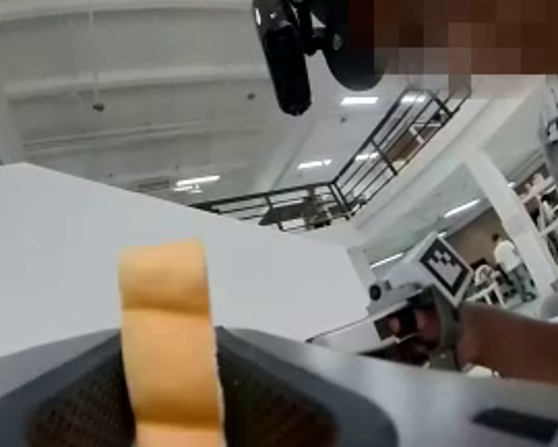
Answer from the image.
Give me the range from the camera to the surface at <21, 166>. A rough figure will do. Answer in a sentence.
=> The photo places the surface at <21, 166> at a depth of 2.5 m.
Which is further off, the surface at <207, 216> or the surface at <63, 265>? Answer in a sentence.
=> Comparing how far the surface at <207, 216> and the surface at <63, 265> are from the camera, the farther is the surface at <207, 216>.
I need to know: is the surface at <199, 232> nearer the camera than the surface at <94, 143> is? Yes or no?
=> yes
